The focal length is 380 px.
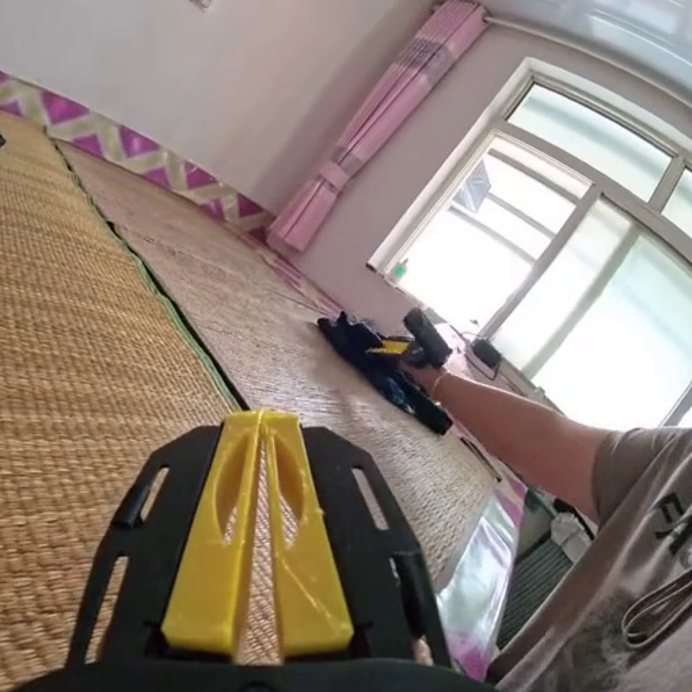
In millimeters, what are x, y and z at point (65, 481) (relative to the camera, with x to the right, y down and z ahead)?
(-149, 70, 159)

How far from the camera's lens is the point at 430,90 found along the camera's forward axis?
2.114 metres

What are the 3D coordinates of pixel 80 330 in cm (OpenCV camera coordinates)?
(-22.8, -2.1, 28.1)

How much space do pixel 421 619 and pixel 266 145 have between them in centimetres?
242.9

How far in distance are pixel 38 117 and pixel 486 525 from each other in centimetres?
210.2

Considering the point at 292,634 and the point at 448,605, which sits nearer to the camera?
the point at 292,634

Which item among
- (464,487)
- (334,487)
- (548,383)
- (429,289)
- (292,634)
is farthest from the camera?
(429,289)

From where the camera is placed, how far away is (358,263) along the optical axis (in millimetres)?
2160

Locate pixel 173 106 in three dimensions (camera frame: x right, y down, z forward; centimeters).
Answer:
(-77.5, -122.3, 158.1)

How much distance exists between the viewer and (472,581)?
0.443 meters

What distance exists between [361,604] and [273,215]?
2574 millimetres

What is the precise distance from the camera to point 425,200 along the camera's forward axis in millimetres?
2137

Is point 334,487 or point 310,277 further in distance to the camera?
point 310,277

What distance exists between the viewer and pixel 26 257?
309 millimetres

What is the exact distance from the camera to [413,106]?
212.5 cm

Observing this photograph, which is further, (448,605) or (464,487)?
(464,487)

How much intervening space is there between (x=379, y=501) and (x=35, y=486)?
0.577ft

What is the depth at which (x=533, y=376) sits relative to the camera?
182.3 centimetres

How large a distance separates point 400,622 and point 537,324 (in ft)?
6.712

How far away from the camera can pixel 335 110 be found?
223.0 centimetres

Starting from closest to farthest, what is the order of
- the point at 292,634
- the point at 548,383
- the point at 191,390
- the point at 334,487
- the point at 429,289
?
the point at 292,634
the point at 334,487
the point at 191,390
the point at 548,383
the point at 429,289

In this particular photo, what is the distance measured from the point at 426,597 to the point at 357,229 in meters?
2.251

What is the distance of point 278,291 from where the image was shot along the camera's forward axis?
3.919 feet
